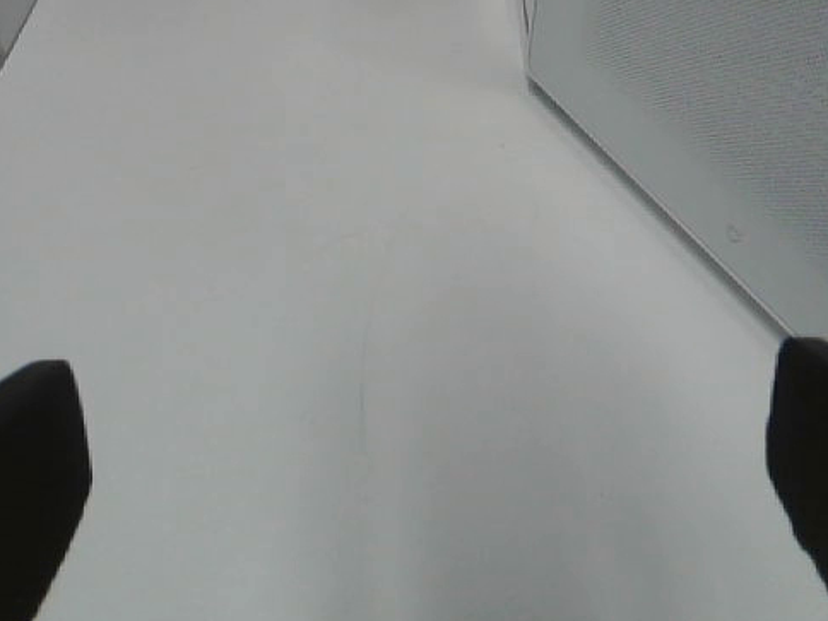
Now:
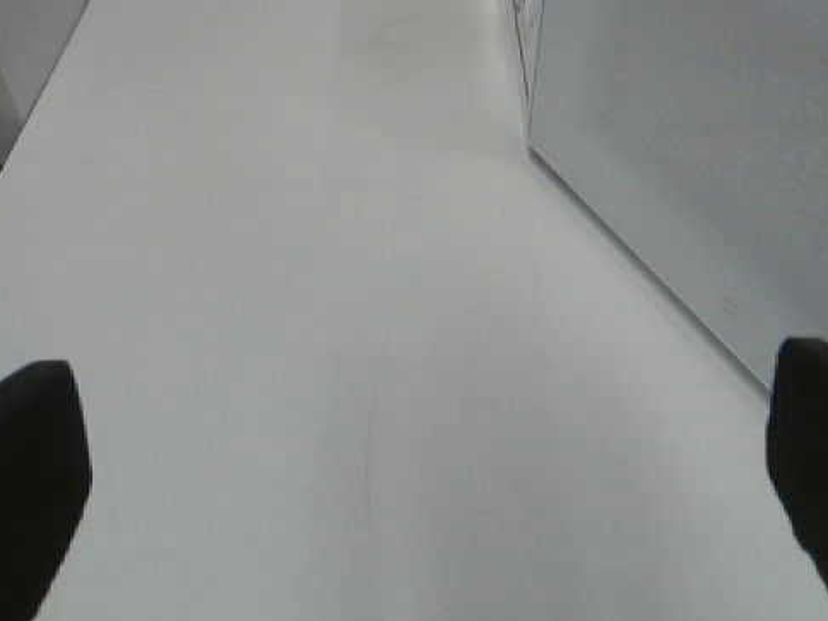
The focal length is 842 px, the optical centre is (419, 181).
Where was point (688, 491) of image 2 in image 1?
[687, 424]
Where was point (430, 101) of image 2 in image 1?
[426, 35]
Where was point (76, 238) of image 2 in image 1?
[62, 172]
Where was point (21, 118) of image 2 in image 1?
[4, 50]
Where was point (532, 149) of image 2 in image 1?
[532, 81]
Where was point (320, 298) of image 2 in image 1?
[314, 233]
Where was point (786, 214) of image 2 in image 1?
[794, 142]
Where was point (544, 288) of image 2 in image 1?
[543, 223]
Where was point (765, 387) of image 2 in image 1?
[766, 321]
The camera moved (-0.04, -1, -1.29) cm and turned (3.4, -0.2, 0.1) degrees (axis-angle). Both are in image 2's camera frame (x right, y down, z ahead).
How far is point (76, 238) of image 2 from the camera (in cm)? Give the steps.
Match in image 1: (62, 172)
Lens distortion: small
With the camera's turn undone = (62, 172) rotated by (-3.4, 0.2, -0.1) degrees = (65, 223)
Disparity in y = 223 - 238 = -15 px
Pixels from centre = 223 - 181 = 42 px
Depth = (focal length * move down - pixels from centre * move ahead) / disparity = (842 * (-1) - 42 * (-1.29)) / (-15) = (-842 - (-54.18)) / (-15) = -787.82 / (-15) = 52.5 cm
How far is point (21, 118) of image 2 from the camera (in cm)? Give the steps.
Match in image 1: (4, 50)
Lens distortion: small
With the camera's turn undone = (4, 50) rotated by (-3.4, 0.2, -0.1) degrees = (11, 102)
Disparity in y = 102 - 118 = -16 px
Pixels from centre = 102 - 181 = -79 px
Depth = (focal length * move down - pixels from centre * move ahead) / disparity = (842 * (-1) - (-79) * (-1.29)) / (-16) = (-842 - 101.91) / (-16) = -943.91 / (-16) = 59.0 cm
